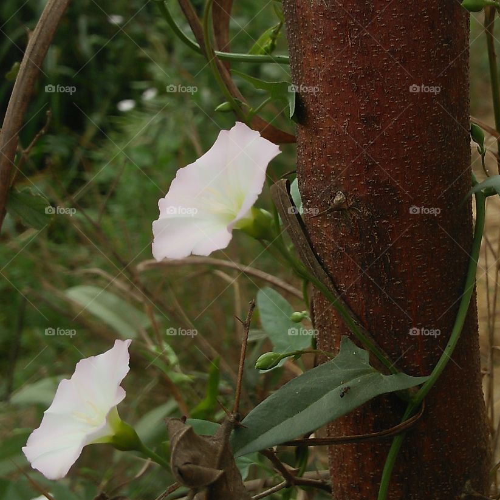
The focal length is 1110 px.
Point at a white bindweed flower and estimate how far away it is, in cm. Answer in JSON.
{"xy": [82, 413], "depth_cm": 27.0}
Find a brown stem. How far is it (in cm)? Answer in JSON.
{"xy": [243, 359], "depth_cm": 22.6}
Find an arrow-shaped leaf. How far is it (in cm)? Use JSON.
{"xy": [316, 399], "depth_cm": 24.9}
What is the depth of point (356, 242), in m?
0.266
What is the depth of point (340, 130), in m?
0.265
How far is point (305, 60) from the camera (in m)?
0.269
